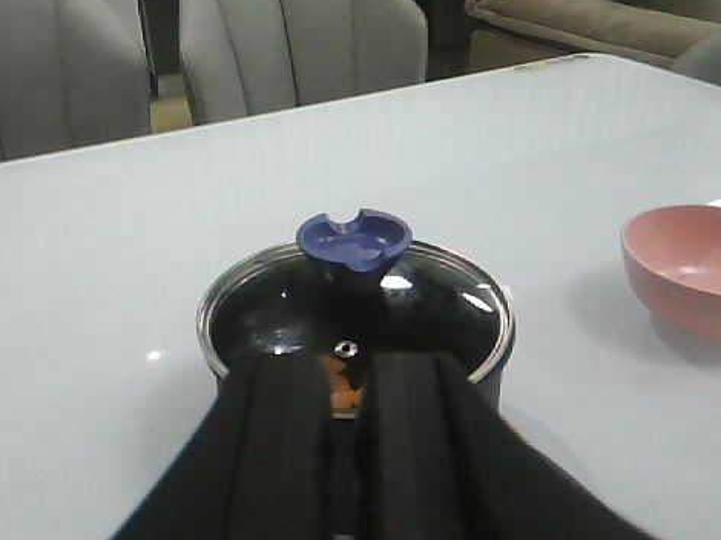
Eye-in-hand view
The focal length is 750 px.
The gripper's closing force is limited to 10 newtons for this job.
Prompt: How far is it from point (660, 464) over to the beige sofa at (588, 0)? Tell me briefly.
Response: Looks like 1.555 meters.

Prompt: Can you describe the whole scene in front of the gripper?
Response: A dark pot with a shiny rim stands on a white table, with a small blue-purple cup-shaped object at its far side and some orange pieces visible near its middle. A pink bowl sits to the right. Padded grey chairs and part of a beige sofa are in the background, and the dark gripper fingers reach in from the bottom.

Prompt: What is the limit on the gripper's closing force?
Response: The closing force is limited to 10 newtons.

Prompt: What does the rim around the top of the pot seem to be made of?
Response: It seems to be made of shiny metal.

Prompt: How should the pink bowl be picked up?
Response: Grip its rim gently, keeping it level.

